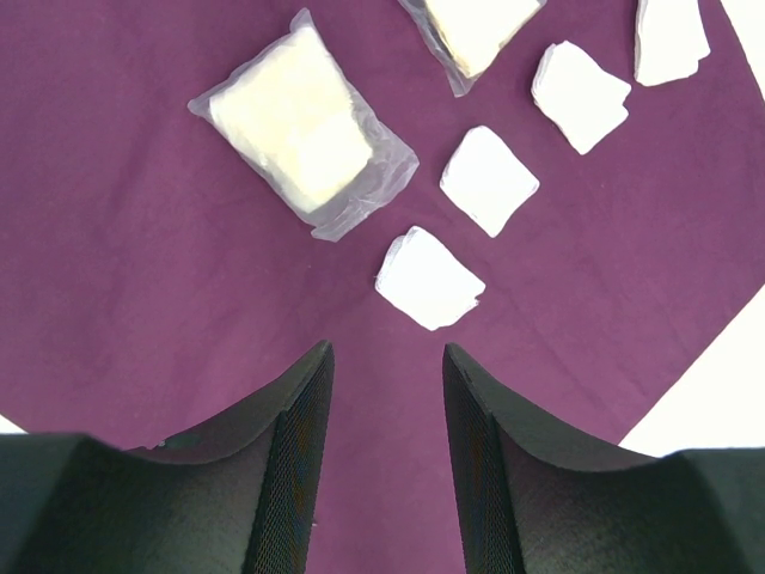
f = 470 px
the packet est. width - 81 millimeters
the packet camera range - 290 millimeters
